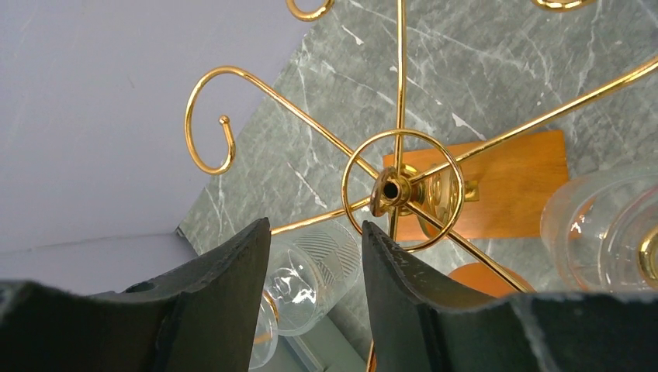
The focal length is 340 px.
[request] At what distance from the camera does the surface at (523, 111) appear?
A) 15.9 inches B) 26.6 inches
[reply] A) 15.9 inches
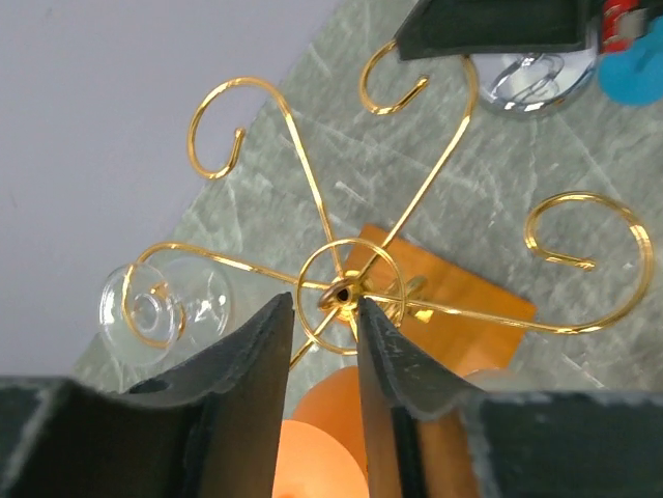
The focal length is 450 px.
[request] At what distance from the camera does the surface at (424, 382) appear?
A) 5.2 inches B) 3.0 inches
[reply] B) 3.0 inches
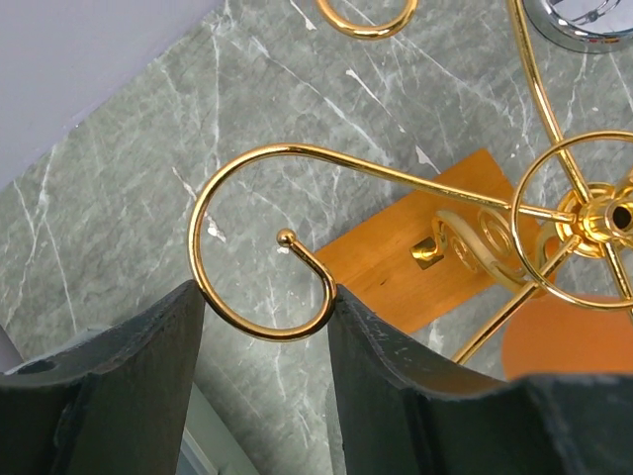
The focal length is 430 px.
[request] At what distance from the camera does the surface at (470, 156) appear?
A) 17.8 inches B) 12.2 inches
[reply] A) 17.8 inches
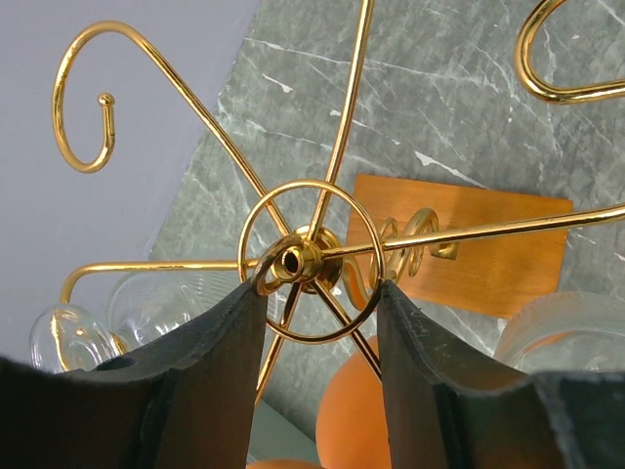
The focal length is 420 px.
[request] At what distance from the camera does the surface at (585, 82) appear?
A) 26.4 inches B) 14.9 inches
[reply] B) 14.9 inches
